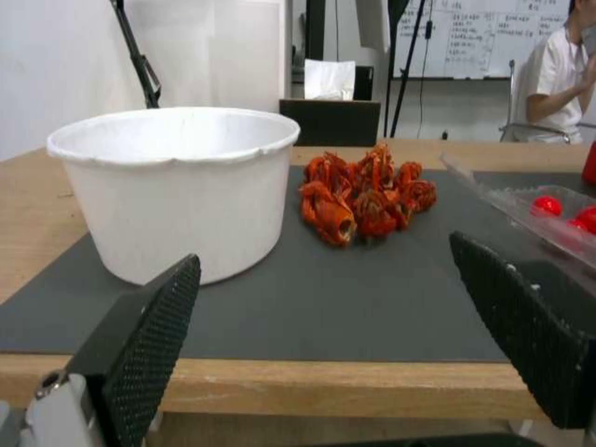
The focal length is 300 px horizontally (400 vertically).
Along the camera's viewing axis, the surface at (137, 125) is 0.360 meters out.
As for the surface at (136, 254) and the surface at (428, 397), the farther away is the surface at (136, 254).
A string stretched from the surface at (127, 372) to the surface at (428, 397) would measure 0.179 meters.
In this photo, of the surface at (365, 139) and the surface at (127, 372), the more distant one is the surface at (365, 139).
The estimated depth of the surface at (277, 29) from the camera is 0.696 meters.
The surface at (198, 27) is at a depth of 0.725 meters.
